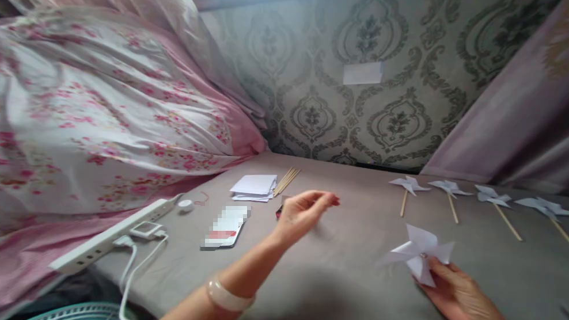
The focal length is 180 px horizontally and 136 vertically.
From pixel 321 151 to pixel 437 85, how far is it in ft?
1.711

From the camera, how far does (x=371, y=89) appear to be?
0.659 metres

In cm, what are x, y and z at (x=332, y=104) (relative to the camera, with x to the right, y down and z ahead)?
(19.6, -28.8, 76.1)

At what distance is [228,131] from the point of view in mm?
723

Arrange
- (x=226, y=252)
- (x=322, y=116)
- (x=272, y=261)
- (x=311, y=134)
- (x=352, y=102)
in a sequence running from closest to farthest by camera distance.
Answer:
(x=272, y=261) → (x=226, y=252) → (x=352, y=102) → (x=322, y=116) → (x=311, y=134)

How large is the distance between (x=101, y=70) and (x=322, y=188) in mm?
767

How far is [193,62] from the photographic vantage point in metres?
0.738

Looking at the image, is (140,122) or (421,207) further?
(140,122)

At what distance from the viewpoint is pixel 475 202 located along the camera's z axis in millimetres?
442

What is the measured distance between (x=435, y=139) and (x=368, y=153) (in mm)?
253

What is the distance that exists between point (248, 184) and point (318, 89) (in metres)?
0.550

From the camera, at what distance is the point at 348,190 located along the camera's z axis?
54.6cm

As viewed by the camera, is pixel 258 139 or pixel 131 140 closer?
pixel 131 140

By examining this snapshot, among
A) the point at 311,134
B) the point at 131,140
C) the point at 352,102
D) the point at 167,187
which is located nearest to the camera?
the point at 131,140

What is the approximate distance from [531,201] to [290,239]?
2.380 ft

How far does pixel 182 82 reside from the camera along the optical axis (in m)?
0.707

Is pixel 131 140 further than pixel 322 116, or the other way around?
pixel 322 116

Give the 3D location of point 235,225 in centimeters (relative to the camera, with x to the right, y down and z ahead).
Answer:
(-11.3, 20.4, 42.7)

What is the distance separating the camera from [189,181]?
65.0 centimetres

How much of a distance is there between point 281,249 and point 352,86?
72.1cm

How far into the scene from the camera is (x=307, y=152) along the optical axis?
965mm

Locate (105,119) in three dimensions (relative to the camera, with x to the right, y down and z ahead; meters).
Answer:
(-0.443, -0.128, 0.555)

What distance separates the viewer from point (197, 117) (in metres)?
0.660
